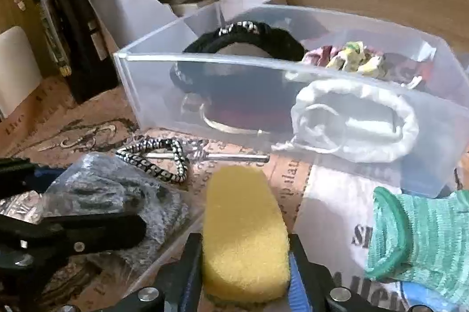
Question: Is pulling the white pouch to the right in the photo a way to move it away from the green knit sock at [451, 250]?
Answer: no

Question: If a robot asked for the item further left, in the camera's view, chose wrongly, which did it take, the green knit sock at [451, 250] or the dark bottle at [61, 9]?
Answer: the green knit sock

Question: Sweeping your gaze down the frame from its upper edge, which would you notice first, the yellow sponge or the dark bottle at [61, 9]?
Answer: the dark bottle

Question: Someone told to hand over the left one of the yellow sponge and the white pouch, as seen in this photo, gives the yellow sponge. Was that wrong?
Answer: no

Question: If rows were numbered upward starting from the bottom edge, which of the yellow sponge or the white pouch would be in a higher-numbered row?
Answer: the white pouch

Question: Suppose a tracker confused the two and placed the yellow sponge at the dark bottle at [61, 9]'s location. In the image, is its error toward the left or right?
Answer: left

